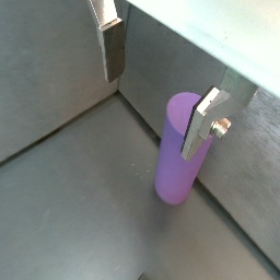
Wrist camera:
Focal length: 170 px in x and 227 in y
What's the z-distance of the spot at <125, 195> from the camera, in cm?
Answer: Seen from the camera, the spot at <125, 195> lies at a depth of 22.9cm.
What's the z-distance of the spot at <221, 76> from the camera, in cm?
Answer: Seen from the camera, the spot at <221, 76> lies at a depth of 23.0cm.
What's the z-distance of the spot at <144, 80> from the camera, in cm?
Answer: Seen from the camera, the spot at <144, 80> lies at a depth of 29.3cm.
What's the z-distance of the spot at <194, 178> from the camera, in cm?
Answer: Seen from the camera, the spot at <194, 178> lies at a depth of 19.8cm.
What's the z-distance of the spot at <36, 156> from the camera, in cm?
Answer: Seen from the camera, the spot at <36, 156> lies at a depth of 25.2cm.
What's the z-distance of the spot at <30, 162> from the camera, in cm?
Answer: Seen from the camera, the spot at <30, 162> lies at a depth of 24.7cm.
